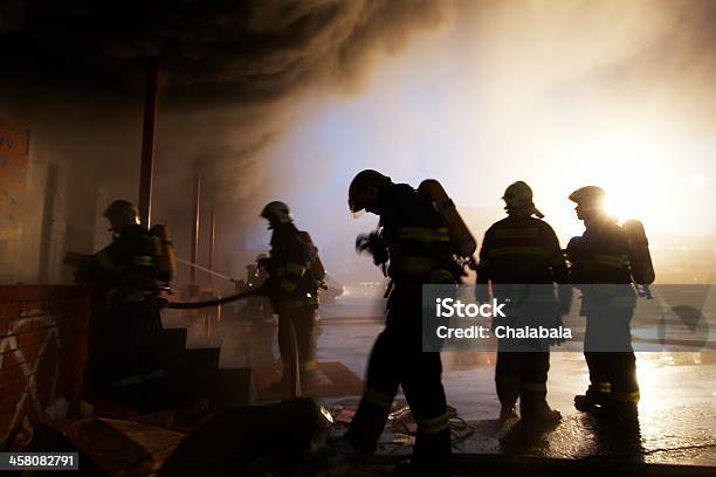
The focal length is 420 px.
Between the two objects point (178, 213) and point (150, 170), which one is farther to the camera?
point (178, 213)

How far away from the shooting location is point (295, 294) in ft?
14.4

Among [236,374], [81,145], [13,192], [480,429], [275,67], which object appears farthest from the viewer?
[81,145]

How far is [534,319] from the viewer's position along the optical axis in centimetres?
303

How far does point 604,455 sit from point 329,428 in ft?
5.37

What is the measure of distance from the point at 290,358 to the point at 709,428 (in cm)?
337

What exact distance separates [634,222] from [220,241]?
17924 millimetres

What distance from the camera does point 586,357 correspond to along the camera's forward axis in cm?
343

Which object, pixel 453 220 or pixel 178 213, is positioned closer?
pixel 453 220

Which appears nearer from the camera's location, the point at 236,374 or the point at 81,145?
the point at 236,374

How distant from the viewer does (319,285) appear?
4.91m

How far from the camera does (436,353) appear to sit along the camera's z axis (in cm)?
210

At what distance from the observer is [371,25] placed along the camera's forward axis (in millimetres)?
8703

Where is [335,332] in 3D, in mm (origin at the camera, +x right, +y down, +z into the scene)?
(-660, 2724, 12086)

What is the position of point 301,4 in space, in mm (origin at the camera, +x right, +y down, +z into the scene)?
(-876, -3622, 6453)

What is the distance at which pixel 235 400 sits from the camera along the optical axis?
146 inches

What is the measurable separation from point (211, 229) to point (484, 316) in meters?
13.4

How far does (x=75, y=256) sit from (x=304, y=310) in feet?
7.15

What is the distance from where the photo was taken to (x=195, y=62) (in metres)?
6.60

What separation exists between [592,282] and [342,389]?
2.94 metres

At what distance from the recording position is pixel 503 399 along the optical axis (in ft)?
10.1

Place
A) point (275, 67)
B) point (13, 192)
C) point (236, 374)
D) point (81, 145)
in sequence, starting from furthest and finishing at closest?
1. point (81, 145)
2. point (275, 67)
3. point (13, 192)
4. point (236, 374)

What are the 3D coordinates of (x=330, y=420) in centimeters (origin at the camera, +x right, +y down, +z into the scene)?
(-20, 131, 301)
